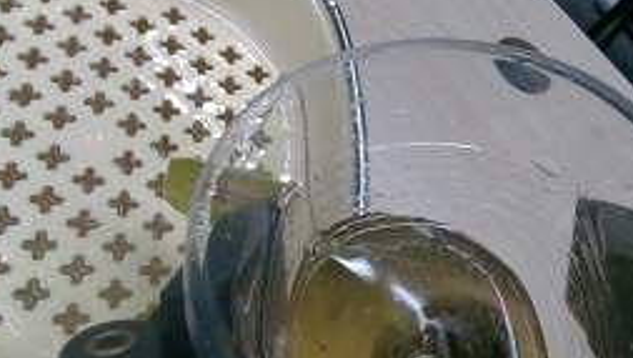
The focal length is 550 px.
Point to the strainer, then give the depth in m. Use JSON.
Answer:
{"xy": [13, 98], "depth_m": 0.160}

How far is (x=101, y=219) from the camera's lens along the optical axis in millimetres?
151

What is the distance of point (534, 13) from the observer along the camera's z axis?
0.413 metres

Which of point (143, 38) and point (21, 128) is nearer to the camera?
point (21, 128)

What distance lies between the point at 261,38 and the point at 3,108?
78 millimetres

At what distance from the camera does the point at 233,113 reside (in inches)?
6.98

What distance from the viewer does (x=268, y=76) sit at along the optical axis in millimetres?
188

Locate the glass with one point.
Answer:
[464,151]

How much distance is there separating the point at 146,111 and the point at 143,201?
0.029m

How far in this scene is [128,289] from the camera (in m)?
0.145

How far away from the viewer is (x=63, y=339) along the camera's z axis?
0.448 ft

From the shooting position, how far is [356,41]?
34.8cm

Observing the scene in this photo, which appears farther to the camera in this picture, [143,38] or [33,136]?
[143,38]

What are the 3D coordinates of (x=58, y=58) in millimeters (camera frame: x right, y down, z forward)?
(-74, -35, 169)

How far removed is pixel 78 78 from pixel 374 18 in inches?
9.23

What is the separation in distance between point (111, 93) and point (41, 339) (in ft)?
0.234

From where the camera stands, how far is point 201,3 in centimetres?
19.0

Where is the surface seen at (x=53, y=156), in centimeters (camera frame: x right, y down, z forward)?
(-7.0, -0.6, 15.5)
